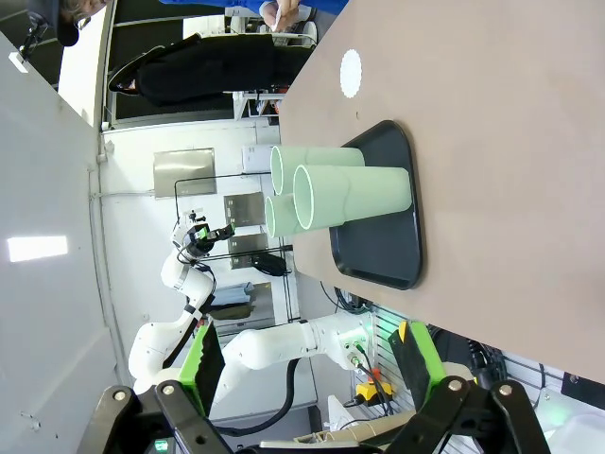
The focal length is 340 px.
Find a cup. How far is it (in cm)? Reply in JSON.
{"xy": [333, 194], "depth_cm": 42.8}
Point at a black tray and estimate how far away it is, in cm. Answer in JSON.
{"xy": [376, 250], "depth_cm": 60.9}
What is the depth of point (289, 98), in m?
1.023
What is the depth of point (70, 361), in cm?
240.1
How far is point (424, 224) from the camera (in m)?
0.464
